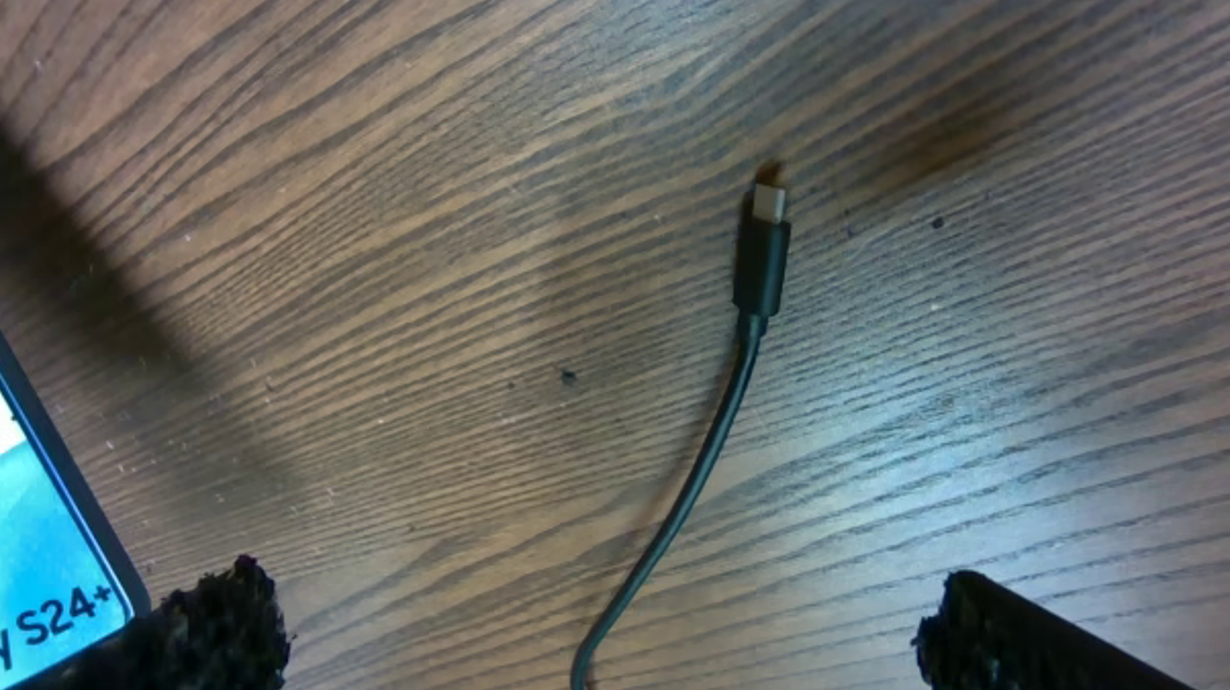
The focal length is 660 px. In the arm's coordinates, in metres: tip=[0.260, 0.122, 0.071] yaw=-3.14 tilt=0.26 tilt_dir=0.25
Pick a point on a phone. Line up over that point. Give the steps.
Phone: at (60, 595)
Spot straight below the gripper: (702, 351)
Error right in the picture ≈ -0.156 m
Error up in the picture ≈ -0.062 m
Picture right, in the arm's axes = (cos(yaw), sin(yaw)) = (cos(-3.14), sin(-3.14)) = (-1.000, -0.002)
Picture up, in the arm's axes = (-sin(yaw), cos(yaw)) = (0.002, -1.000)
Move = error right × picture right + error up × picture up = -0.156 × (-1.000, -0.002) + (-0.062) × (0.002, -1.000) = (0.156, 0.062) m
Target = tip + move = (0.260, 0.122) + (0.156, 0.062) = (0.416, 0.184) m
Length of the move = √(0.156² + 0.062²) = 0.168 m
Lined up before moving (within 0.02 m)? 0.168 ≥ 0.02, so no
